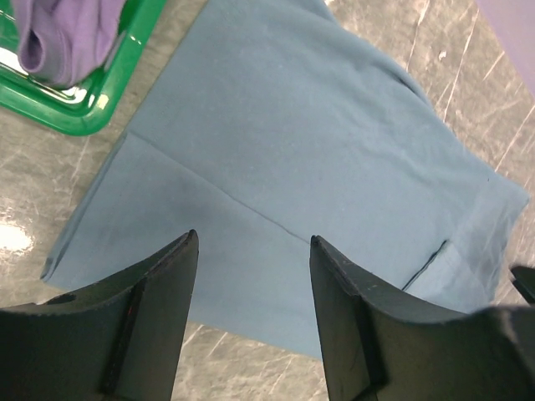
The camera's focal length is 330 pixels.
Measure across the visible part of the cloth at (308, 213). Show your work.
Actual size ≈ 34.1 cm
Opposite edges: (235, 333), (399, 66)
Apparent size = sqrt((399 - 235)^2 + (333 - 66)^2) = 313 px
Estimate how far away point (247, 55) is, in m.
0.280
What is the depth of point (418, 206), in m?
0.446
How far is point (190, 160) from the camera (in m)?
0.273
